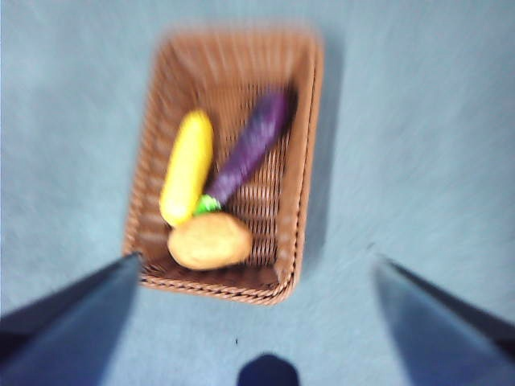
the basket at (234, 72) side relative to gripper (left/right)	left
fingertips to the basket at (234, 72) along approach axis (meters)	0.359
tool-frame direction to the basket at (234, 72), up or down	up
